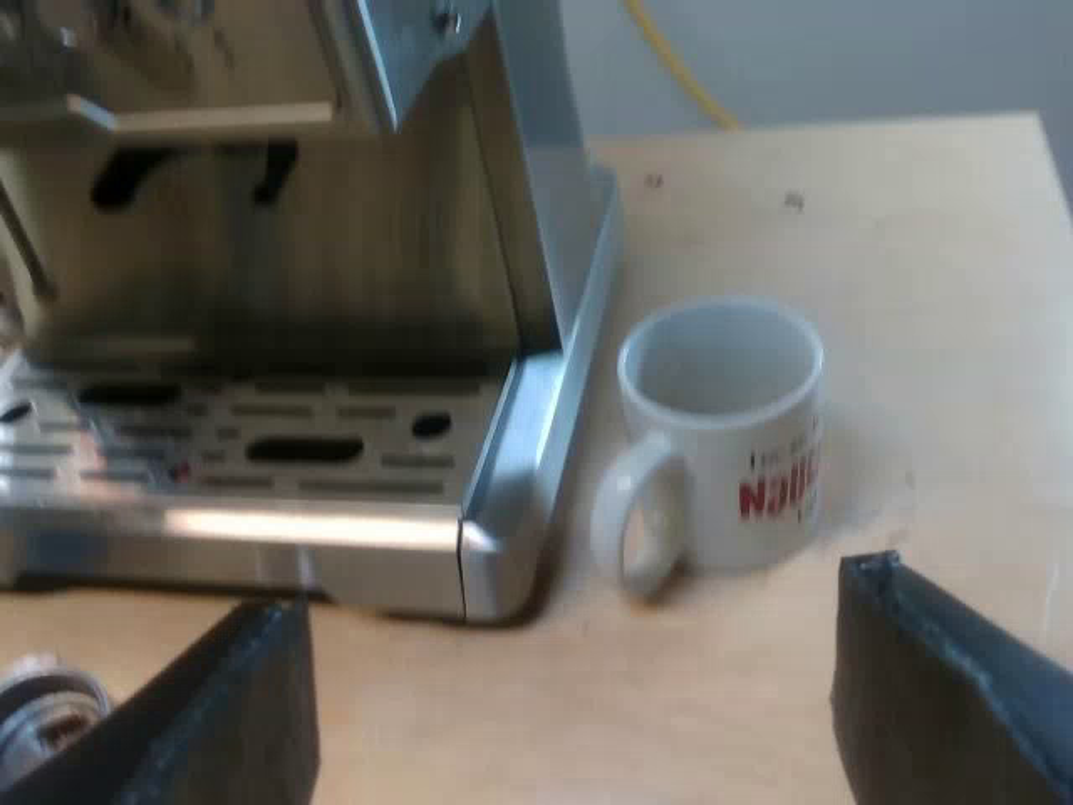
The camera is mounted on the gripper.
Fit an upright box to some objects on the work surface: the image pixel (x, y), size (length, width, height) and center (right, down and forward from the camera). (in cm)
white mug: [720, 468]; [11.7, 7.9, 9.4]; [6.5, 2.4, 43.9] cm

